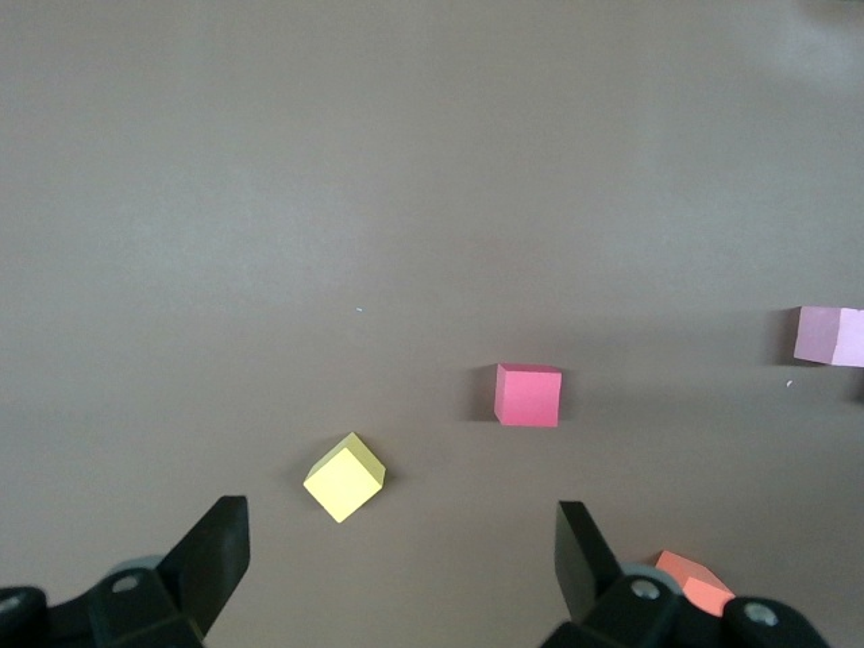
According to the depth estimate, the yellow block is 57 cm from the camera.
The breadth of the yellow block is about 8 cm.
